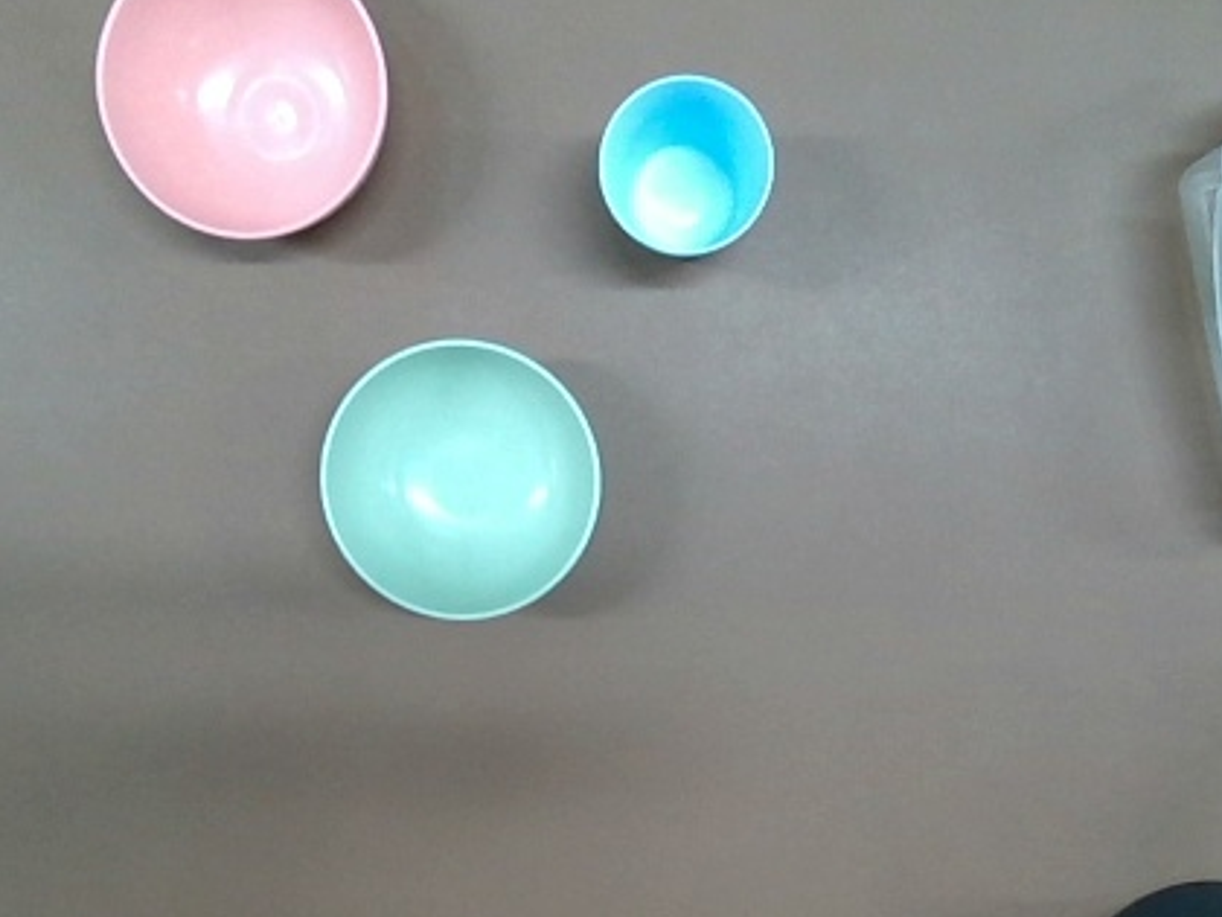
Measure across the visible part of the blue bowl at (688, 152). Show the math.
Real span: about 8.6 cm
Endpoints: (686, 77), (686, 257)
Apparent span = 257 - 77 = 180 px
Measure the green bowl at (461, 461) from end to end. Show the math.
Real span: about 13.7 cm
Endpoints: (461, 339), (461, 618)
Apparent span = 618 - 339 = 279 px
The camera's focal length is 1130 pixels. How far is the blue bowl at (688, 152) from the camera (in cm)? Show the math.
Distance from the camera = focal length * real span / apparent span = 1130 * 8.6 / 180 = 54.0 cm
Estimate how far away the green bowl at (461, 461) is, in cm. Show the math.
Distance from the camera = focal length * real span / apparent span = 1130 * 13.7 / 279 = 55.5 cm
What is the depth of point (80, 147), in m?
0.575
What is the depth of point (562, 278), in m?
0.588
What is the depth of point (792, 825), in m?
0.630
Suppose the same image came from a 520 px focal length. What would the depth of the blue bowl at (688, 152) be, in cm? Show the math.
Distance from the camera = focal length * real span / apparent span = 520 * 8.6 / 180 = 24.8 cm
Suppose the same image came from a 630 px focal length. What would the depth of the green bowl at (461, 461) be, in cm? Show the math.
Distance from the camera = focal length * real span / apparent span = 630 * 13.7 / 279 = 30.9 cm
